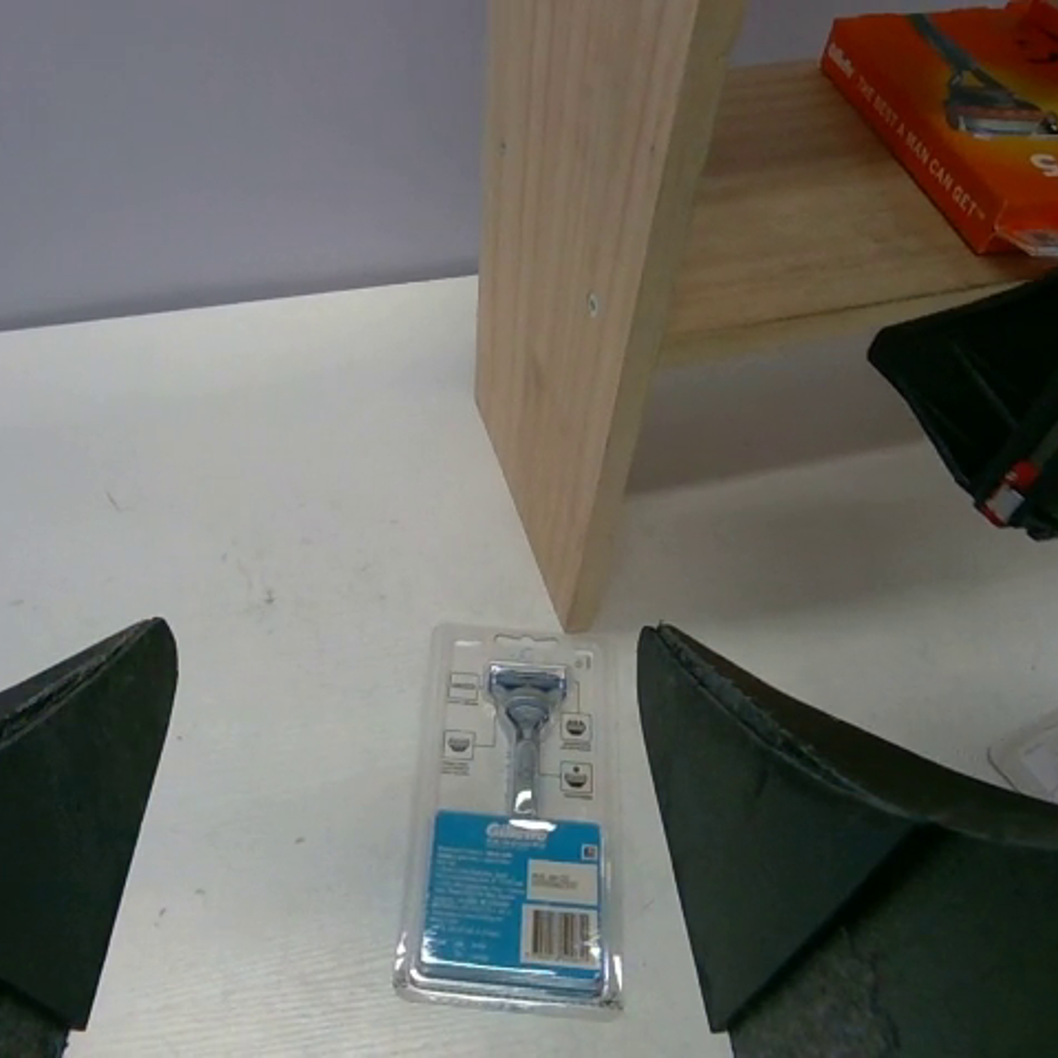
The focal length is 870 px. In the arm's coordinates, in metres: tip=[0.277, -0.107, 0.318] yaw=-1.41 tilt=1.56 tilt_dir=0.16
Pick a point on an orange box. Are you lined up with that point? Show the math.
Orange box: at (1028, 148)
Spot straight below the gripper: (428, 996)
Offset right in the image ≈ 0.255 m
Offset up in the image ≈ 0.285 m
Image right, in the arm's axes = (cos(yaw), sin(yaw)) = (cos(-1.41), sin(-1.41)) = (0.160, -0.987)
Image up, in the arm's axes = (-sin(yaw), cos(yaw)) = (0.987, 0.160)
Move = offset right · image right + offset up · image up = 0.255 · (0.160, -0.987) + 0.285 · (0.987, 0.160) = (0.322, -0.206) m
Target = tip + move = (0.277, -0.107) + (0.322, -0.206) = (0.599, -0.313) m
Length of the move = √(0.322² + (-0.206)²) = 0.382 m
Lined up (within 0.02 m)? 0.382 ≥ 0.02, so no
